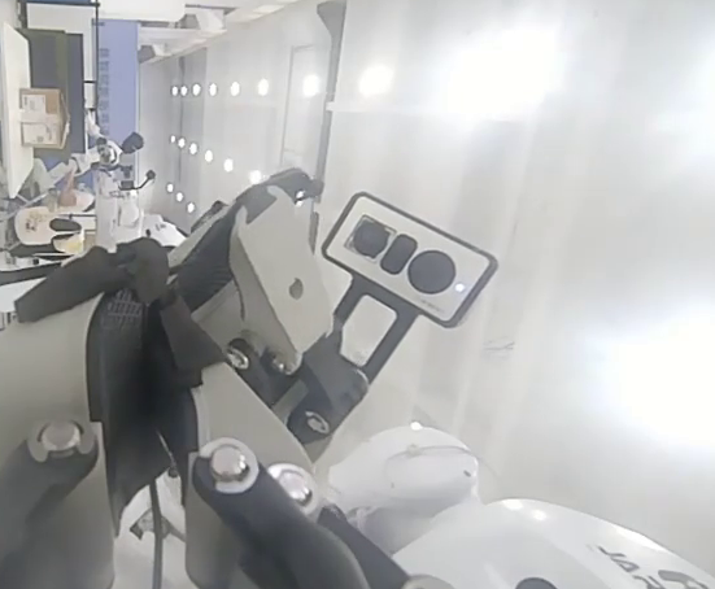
- the spot at pixel (135,81) or the spot at pixel (553,393) nearer to camera
= spot at pixel (553,393)
- What depth does the camera see the spot at pixel (597,60) at, in m? Just the number.
= 4.35
- distance camera the spot at pixel (21,496)
Answer in m. Just the number.
= 0.07
- Distance of the spot at pixel (580,308) from the lens, in m? Just the number.
= 4.35
- The spot at pixel (657,138) from the spot at pixel (21,496), distance, in m? Just the number.
= 4.41
- What is the distance between the camera and the spot at pixel (657,138), in m? Just the number.
= 4.09
- How far does the camera sit from the spot at pixel (688,190), in m? Just the number.
= 3.98
